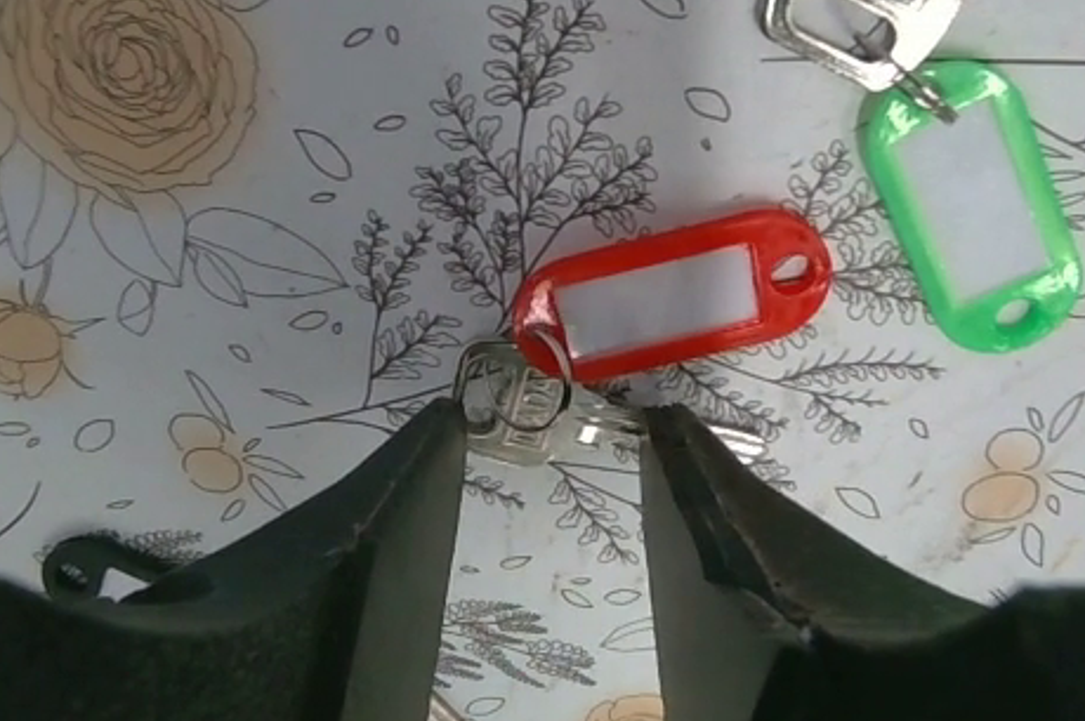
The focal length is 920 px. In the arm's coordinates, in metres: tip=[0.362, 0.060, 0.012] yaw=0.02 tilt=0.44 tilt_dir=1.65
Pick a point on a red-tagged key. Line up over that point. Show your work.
Red-tagged key: at (692, 293)
Where the gripper would land: (546, 414)
Error right in the picture ≈ 0.022 m
Error up in the picture ≈ 0.023 m
Picture right, in the arm's axes = (cos(yaw), sin(yaw)) = (cos(0.02), sin(0.02)) = (1.000, 0.020)
Picture up, in the arm's axes = (-sin(yaw), cos(yaw)) = (-0.020, 1.000)
Move = error right * picture right + error up * picture up = 0.022 * (1.000, 0.020) + 0.023 * (-0.020, 1.000) = (0.022, 0.023) m
Target = tip + move = (0.362, 0.060) + (0.022, 0.023) = (0.384, 0.083) m
Distance to move = sqrt(0.022^2 + 0.023^2) = 0.032 m
Already lined up (within 0.02 m)? 0.032 >= 0.02, so no
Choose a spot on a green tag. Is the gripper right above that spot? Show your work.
Green tag: at (965, 187)
Where the gripper would land: (546, 414)
Error right in the picture ≈ 0.060 m
Error up in the picture ≈ 0.041 m
Picture right, in the arm's axes = (cos(yaw), sin(yaw)) = (cos(0.02), sin(0.02)) = (1.000, 0.020)
Picture up, in the arm's axes = (-sin(yaw), cos(yaw)) = (-0.020, 1.000)
Move = error right * picture right + error up * picture up = 0.060 * (1.000, 0.020) + 0.041 * (-0.020, 1.000) = (0.059, 0.042) m
Target = tip + move = (0.362, 0.060) + (0.059, 0.042) = (0.421, 0.102) m
Distance to move = sqrt(0.059^2 + 0.042^2) = 0.072 m
Lined up (within 0.02 m)? 0.072 >= 0.02, so no
